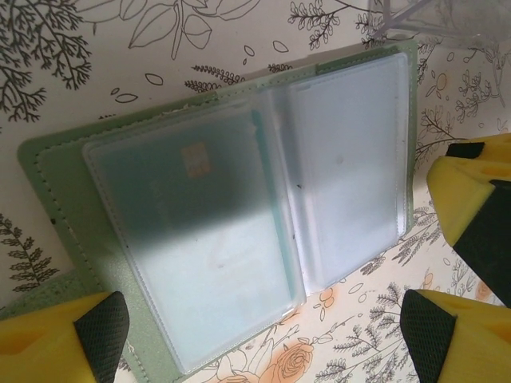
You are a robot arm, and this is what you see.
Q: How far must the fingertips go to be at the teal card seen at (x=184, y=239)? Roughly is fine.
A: around 4 centimetres
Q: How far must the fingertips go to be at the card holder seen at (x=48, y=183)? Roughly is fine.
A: around 7 centimetres
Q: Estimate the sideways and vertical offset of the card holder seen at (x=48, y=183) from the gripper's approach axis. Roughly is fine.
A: 6 centimetres left, 4 centimetres up
